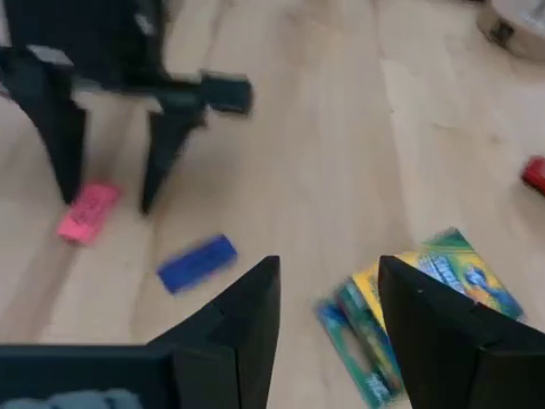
| pixel (237, 263) distance to camera (centimetres) | 25 |
| viewer distance to pixel (267, 131) (centimetres) | 33 |
| pixel (74, 172) to pixel (477, 247) dist (centimetres) | 31 |
| pixel (267, 284) depth from viewpoint (centimetres) | 8 |
